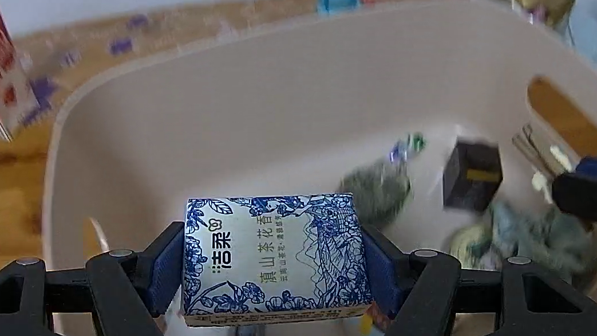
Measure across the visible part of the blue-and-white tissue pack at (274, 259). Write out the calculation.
True size: about 4.3 cm
Opposite edges: (273, 196), (277, 324)
Size in the image = sqrt((277 - 273)^2 + (324 - 196)^2) = 128 px
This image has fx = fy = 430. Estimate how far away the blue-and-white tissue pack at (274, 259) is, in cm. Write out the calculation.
Distance from the camera = focal length * true size / size in the image = 430 * 4.3 / 128 = 14.4 cm
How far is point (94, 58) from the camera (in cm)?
44.9
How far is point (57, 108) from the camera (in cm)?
38.9
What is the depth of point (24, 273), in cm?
8.3
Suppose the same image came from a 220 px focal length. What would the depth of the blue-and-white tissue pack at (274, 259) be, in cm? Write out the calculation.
Distance from the camera = focal length * true size / size in the image = 220 * 4.3 / 128 = 7.4 cm
